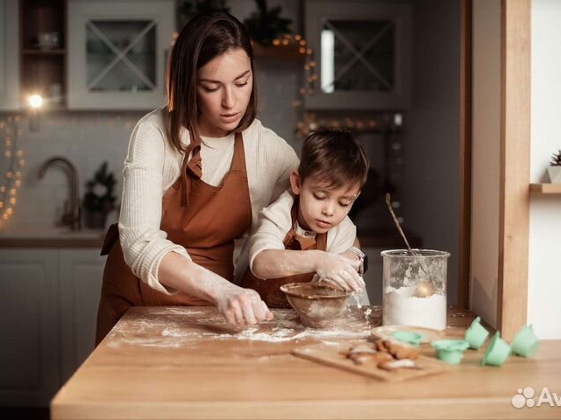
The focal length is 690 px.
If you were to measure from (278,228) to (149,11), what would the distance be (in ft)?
7.67

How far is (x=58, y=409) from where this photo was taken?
1079mm

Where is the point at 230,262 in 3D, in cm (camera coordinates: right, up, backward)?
(-15, -16, -206)

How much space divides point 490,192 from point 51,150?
10.3 feet

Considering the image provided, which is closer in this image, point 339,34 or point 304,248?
point 304,248

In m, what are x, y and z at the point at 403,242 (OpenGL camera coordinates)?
(0.63, -0.17, -3.52)

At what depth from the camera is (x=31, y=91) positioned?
155 inches

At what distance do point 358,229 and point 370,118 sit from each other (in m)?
0.67

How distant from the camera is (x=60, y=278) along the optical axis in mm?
3497

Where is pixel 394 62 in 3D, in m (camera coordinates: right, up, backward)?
(0.63, 0.81, -3.77)

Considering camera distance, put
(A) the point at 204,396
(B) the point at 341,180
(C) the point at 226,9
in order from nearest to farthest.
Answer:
(A) the point at 204,396 → (B) the point at 341,180 → (C) the point at 226,9

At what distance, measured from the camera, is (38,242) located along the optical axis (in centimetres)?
346

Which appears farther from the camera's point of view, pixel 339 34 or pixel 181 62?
pixel 339 34

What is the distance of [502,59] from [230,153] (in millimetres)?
789

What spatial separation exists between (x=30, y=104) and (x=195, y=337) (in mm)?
2755

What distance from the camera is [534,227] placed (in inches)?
58.1

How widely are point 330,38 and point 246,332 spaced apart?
2.63 meters

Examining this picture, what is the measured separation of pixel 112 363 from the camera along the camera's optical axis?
4.19ft

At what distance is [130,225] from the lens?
5.35 feet

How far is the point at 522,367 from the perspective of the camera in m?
1.27

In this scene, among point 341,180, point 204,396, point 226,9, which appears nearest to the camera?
point 204,396

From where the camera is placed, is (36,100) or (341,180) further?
(36,100)

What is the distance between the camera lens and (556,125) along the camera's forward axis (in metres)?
1.48
